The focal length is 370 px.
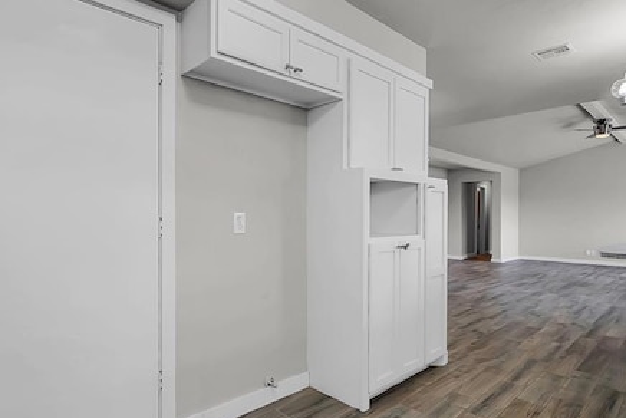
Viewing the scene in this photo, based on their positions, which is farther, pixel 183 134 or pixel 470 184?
pixel 470 184

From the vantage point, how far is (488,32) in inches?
117

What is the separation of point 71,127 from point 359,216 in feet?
5.12

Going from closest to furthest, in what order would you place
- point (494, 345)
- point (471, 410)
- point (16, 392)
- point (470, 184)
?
point (16, 392)
point (471, 410)
point (494, 345)
point (470, 184)

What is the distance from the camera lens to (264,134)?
228 cm

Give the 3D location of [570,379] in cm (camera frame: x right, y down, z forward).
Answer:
(187, 125, 283)

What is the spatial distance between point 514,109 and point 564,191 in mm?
6356

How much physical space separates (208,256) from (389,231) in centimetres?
140

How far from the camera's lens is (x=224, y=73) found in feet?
6.31

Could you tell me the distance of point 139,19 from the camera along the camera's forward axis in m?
1.77

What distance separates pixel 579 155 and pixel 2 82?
1178 centimetres

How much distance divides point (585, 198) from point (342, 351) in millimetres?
10110

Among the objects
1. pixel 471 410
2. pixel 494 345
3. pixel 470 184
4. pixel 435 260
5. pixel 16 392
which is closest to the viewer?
pixel 16 392

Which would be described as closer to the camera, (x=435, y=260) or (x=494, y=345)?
(x=435, y=260)

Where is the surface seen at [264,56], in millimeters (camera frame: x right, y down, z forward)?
(-254, -779, 1899)

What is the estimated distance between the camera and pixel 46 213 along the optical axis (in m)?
1.48

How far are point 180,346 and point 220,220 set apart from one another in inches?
27.7

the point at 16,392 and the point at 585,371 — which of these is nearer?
the point at 16,392

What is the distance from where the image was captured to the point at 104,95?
1.64 meters

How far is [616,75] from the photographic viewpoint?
396 centimetres

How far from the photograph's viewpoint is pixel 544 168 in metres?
10.5

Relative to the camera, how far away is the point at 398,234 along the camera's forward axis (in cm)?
277

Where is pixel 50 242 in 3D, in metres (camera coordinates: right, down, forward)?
(-1.11, 0.14, 1.49)
